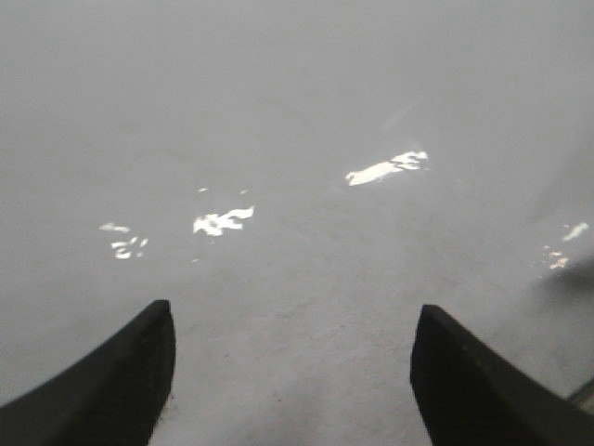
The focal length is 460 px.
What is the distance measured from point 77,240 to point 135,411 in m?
0.09

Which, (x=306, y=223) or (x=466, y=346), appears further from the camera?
(x=306, y=223)

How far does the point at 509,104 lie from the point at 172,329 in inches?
8.83

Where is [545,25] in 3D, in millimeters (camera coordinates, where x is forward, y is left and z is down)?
(270, -144, -104)

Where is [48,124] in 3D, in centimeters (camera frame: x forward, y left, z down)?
(15.7, 8.4, -2.7)

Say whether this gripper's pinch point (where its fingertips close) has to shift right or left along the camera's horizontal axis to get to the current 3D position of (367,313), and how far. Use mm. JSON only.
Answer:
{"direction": "right", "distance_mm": 32}

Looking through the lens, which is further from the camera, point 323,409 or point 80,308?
point 323,409

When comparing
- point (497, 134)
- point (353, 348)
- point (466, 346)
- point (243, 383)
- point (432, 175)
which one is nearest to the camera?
point (466, 346)

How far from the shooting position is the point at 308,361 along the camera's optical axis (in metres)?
0.20

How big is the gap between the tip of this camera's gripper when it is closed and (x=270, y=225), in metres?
0.08

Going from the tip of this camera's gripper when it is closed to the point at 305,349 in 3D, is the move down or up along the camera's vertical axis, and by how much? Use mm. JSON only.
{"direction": "down", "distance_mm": 29}

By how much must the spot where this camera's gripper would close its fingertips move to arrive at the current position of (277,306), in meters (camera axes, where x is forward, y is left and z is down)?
(0.076, 0.008, 0.010)

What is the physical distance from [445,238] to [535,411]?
0.17 meters

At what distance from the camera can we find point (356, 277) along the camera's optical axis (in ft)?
0.69

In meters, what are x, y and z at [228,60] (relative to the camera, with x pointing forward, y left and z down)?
(0.184, 0.028, -0.058)

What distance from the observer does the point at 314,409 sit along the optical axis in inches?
7.81

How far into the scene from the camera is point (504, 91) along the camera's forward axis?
0.834ft

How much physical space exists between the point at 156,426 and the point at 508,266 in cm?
21.2

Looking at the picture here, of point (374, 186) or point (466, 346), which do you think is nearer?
point (466, 346)

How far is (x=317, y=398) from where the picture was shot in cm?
19.9

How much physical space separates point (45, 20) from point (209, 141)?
0.07m

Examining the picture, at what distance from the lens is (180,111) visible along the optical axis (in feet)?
0.58

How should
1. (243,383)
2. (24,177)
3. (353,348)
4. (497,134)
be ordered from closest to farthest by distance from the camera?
(24,177) → (243,383) → (353,348) → (497,134)

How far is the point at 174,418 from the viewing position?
0.567 feet

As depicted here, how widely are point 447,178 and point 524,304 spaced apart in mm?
88

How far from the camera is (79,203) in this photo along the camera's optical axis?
6.31 inches

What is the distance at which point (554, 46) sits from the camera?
0.27m
